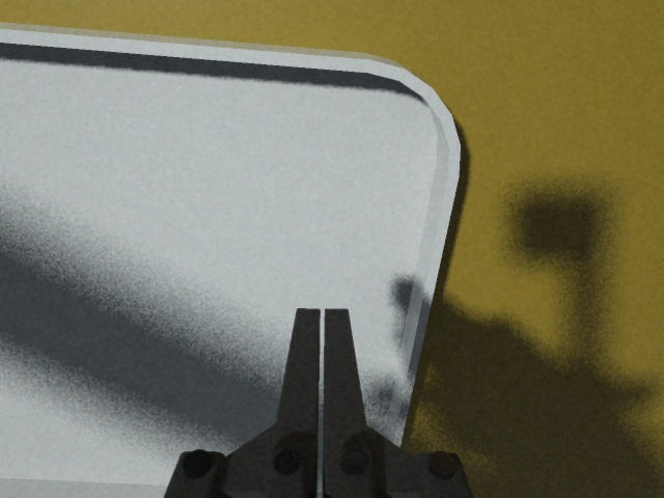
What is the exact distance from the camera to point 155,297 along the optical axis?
21.5 centimetres

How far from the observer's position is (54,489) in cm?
27.1

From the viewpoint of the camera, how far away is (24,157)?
0.601 ft

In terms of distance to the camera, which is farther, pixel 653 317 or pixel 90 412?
pixel 90 412

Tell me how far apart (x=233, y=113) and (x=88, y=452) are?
0.22m

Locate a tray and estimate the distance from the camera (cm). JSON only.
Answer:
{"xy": [200, 244], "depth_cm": 20.2}

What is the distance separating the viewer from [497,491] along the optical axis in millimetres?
288

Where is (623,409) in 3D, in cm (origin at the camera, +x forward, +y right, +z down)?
(25.5, 16.0, 8.8)

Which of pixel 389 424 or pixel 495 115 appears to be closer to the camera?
pixel 495 115

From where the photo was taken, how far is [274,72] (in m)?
0.17

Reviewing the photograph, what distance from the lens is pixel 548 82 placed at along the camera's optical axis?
6.84 inches

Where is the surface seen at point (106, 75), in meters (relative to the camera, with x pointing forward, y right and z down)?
(0.169, -0.082, -0.063)

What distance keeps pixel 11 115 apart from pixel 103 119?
3.4 cm

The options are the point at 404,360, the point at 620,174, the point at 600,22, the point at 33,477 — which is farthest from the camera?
the point at 33,477

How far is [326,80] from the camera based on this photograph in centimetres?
17.0

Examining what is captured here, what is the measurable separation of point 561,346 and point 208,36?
0.21 metres

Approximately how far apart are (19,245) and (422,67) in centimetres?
18.5

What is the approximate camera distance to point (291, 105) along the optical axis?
0.17 metres
